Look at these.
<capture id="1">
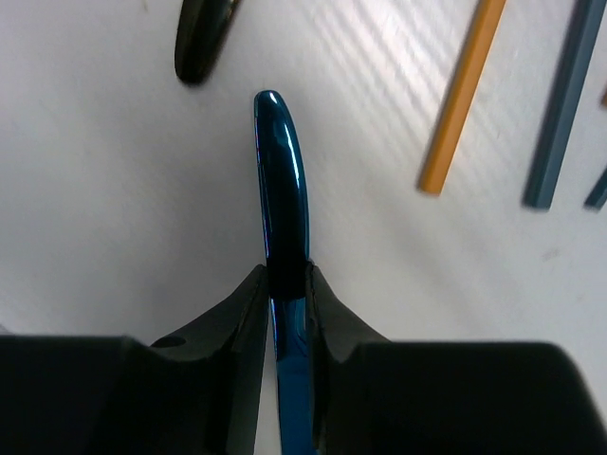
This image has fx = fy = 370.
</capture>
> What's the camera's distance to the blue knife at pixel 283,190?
13.2 centimetres
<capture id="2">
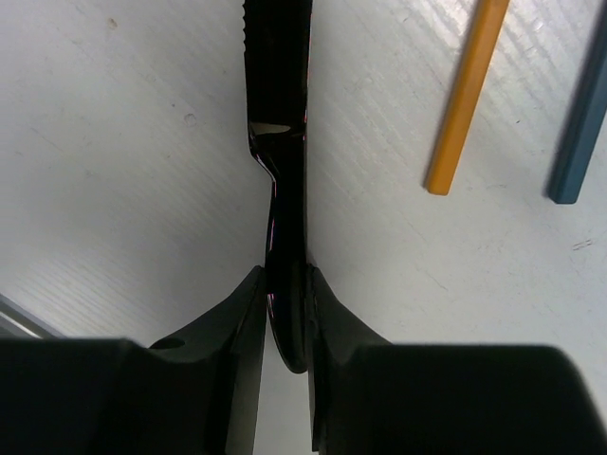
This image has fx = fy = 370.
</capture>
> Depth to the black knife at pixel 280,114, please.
11.2 centimetres
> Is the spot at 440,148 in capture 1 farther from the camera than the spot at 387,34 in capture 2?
Yes
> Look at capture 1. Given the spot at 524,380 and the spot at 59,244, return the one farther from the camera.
The spot at 59,244
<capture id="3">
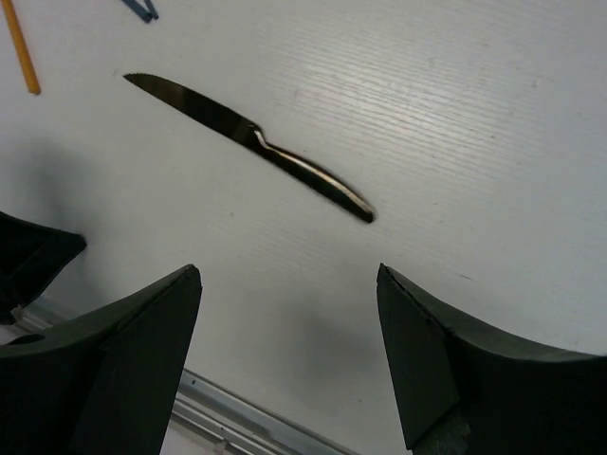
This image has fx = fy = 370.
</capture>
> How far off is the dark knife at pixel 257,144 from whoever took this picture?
26.9 centimetres
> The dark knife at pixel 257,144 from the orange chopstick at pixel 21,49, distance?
21.6 centimetres
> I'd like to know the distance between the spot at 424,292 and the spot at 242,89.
21.2 centimetres
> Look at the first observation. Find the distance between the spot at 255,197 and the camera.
13.9 centimetres
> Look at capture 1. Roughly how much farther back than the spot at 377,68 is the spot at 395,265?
2.5 centimetres
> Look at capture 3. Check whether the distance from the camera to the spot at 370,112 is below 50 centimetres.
Yes
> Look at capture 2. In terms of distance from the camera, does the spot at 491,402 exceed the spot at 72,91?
No
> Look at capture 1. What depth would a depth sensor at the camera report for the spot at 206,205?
14.0 centimetres
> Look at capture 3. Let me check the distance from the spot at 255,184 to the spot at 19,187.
21.6 centimetres
